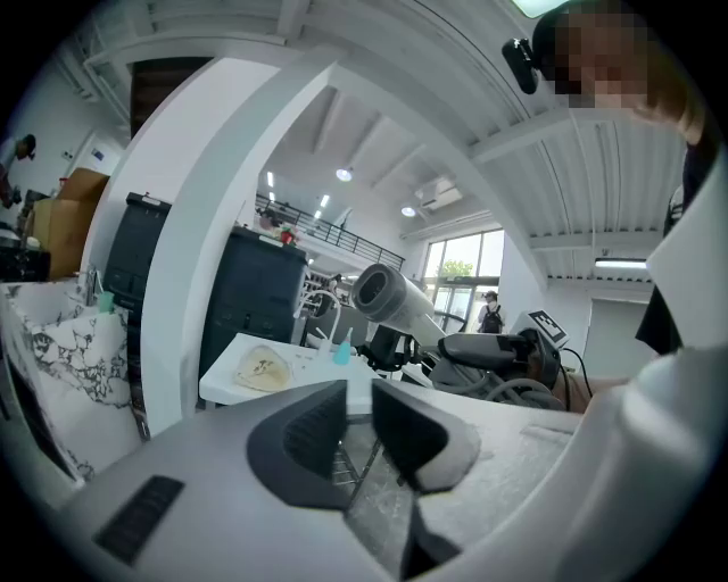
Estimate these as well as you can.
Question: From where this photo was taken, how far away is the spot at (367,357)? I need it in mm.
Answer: 1622

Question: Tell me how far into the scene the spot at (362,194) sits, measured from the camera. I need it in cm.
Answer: 636.4

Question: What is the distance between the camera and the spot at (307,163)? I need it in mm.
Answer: 4971

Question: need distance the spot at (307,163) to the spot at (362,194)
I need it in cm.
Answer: 241.3

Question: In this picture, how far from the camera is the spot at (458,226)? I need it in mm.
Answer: 5591

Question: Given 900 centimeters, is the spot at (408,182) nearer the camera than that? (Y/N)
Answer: Y

